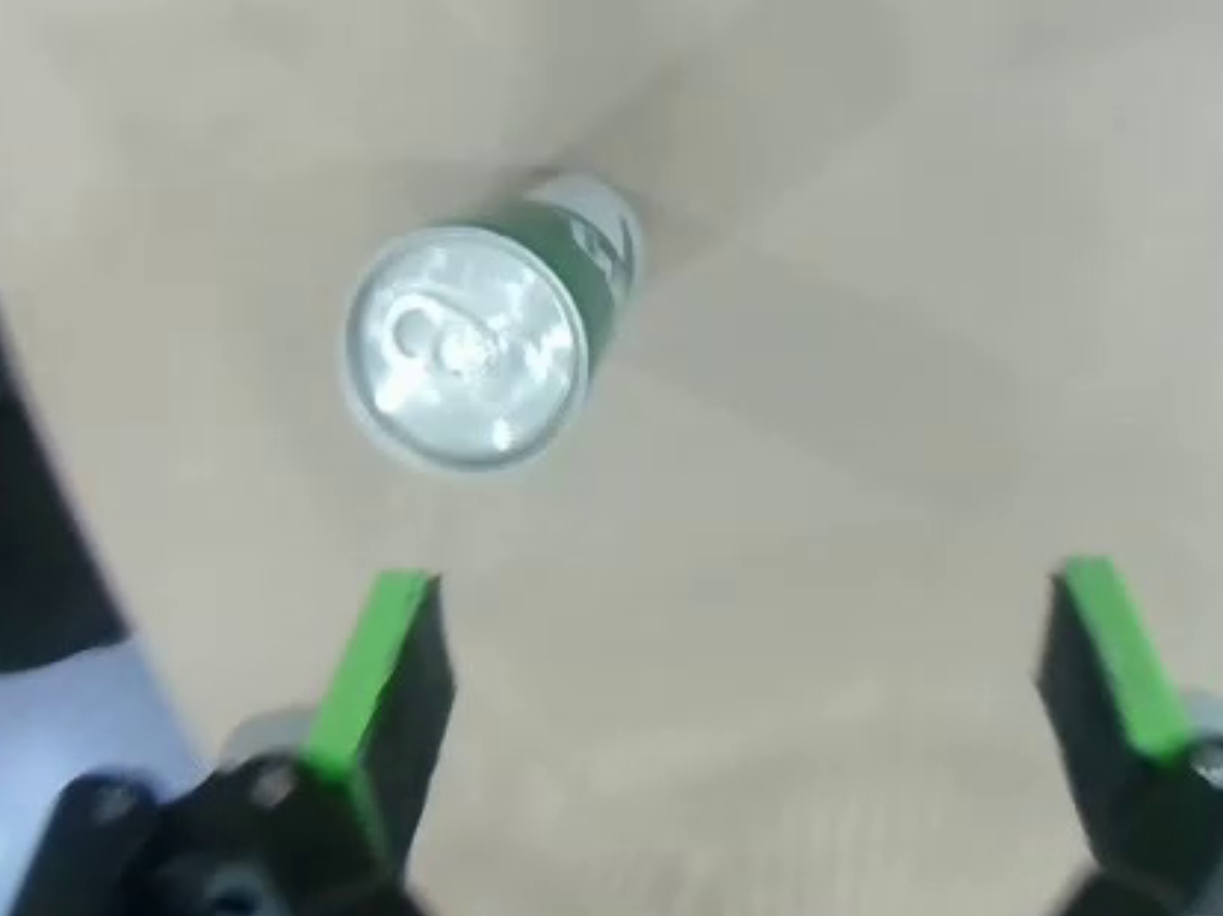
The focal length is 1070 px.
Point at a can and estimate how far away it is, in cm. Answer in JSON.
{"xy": [482, 320], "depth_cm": 20.7}
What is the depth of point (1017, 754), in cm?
37.1
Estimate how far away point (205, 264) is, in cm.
34.5
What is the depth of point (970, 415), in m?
0.343
